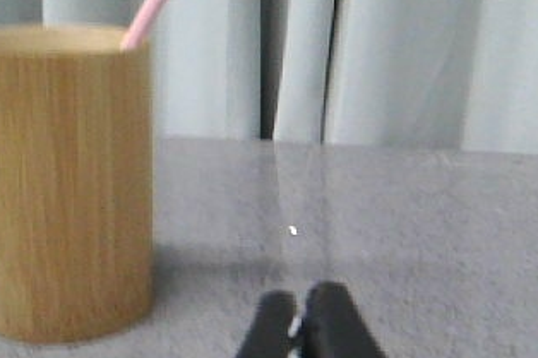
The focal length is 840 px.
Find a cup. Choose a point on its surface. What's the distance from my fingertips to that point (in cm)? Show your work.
Where the fingertips would meet: pixel (322, 352), depth ≈ 11.7 cm
Cup: pixel (57, 98), depth ≈ 34.3 cm
Ahead = object depth − fingertip depth = 34.3 − 11.7 = 22.6 cm
Right of the fingertips ≈ -10.2 cm
Down from the fingertips ≈ -4.1 cm
Total distance = √(ahead² + right² + down²) = √(22.6² + (-10.2)² + (-4.1)²) = 25.1 cm
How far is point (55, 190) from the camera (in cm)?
35.2
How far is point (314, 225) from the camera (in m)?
0.525
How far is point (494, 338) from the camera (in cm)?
39.0
